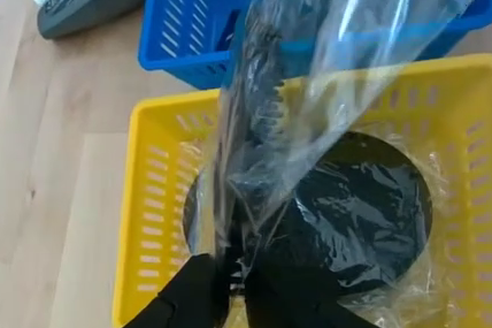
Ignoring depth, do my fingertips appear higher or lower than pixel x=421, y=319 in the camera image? higher
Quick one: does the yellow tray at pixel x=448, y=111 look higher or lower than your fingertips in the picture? higher
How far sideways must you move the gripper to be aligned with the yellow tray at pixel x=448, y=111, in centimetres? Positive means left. -9.4
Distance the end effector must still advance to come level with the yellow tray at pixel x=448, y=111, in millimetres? 57
